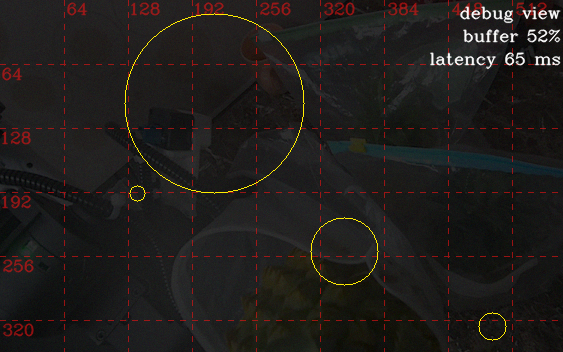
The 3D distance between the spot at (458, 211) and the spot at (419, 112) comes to 14.1 cm.
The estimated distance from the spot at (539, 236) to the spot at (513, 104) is 37.7 cm.
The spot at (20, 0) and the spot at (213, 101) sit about 35.2 cm from each other.
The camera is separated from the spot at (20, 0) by 63.2 cm.
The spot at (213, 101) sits 90.1 cm from the camera.
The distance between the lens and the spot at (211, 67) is 85.3 cm.
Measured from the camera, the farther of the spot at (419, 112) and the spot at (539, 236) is the spot at (419, 112).
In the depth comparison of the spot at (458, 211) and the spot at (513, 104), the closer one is the spot at (458, 211).
